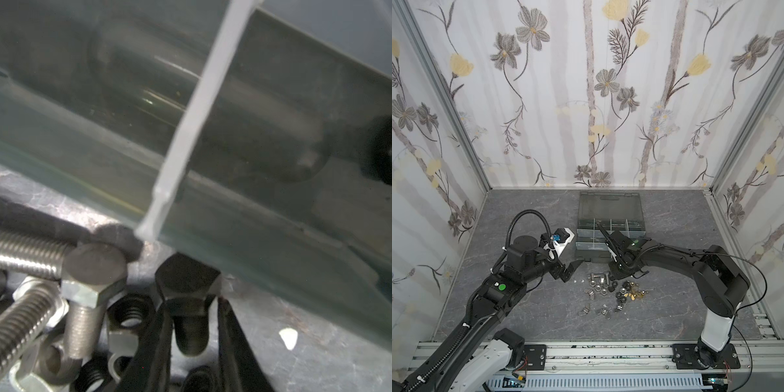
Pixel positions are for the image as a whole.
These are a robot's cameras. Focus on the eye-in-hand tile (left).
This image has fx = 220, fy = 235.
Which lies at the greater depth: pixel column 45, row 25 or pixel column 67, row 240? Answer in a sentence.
As for pixel column 45, row 25 and pixel column 67, row 240, the farther away is pixel column 67, row 240.

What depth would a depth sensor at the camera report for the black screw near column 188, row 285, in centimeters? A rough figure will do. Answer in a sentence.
The image puts the black screw near column 188, row 285 at a depth of 9 cm.

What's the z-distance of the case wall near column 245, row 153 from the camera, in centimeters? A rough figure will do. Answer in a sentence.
In camera coordinates, the case wall near column 245, row 153 has a depth of 9 cm.

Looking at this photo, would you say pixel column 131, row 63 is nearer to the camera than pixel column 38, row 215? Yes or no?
yes

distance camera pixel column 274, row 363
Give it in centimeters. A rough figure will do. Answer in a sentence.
The camera sees pixel column 274, row 363 at a depth of 12 cm.

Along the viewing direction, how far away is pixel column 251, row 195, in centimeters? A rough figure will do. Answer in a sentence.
Along the camera's viewing axis, pixel column 251, row 195 is 9 cm out.

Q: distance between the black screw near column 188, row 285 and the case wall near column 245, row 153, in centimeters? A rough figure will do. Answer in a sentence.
The real-world distance between the black screw near column 188, row 285 and the case wall near column 245, row 153 is approximately 5 cm.

